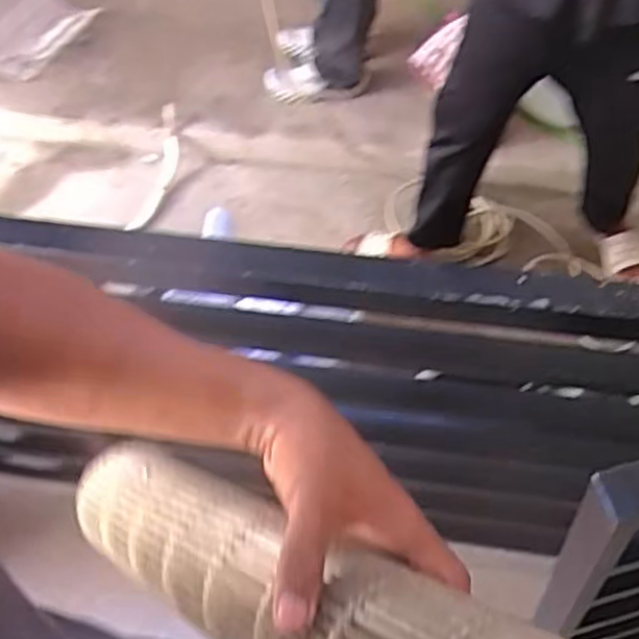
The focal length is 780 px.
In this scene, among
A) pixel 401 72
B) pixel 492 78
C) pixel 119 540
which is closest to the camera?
pixel 119 540

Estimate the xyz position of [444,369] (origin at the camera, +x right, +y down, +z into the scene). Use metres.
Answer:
(0.156, 0.062, 0.961)

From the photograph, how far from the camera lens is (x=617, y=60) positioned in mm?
1335

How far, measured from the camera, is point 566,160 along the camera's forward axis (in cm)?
206.6

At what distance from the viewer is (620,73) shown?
4.496 feet

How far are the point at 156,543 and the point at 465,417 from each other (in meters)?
0.611

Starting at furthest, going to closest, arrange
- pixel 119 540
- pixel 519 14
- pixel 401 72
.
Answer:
pixel 401 72 → pixel 519 14 → pixel 119 540

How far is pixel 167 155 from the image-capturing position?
228.9cm

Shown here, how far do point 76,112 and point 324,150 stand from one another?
2.350 ft

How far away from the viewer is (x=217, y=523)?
517mm

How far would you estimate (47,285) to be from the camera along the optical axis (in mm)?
476

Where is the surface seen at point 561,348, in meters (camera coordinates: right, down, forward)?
(0.289, 0.035, 0.911)

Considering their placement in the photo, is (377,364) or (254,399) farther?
(377,364)

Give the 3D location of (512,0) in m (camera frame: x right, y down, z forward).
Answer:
(0.335, -0.554, 1.309)

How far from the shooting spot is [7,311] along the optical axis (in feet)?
1.503

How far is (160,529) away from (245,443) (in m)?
0.117

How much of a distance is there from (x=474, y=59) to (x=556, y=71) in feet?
0.564

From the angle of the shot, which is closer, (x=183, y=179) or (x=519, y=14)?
(x=519, y=14)

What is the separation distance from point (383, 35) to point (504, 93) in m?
1.240

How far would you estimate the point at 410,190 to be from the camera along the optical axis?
2.221 meters

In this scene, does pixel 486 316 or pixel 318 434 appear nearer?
pixel 318 434

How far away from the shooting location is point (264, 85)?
228.3 centimetres

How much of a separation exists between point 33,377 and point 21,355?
0.050 ft
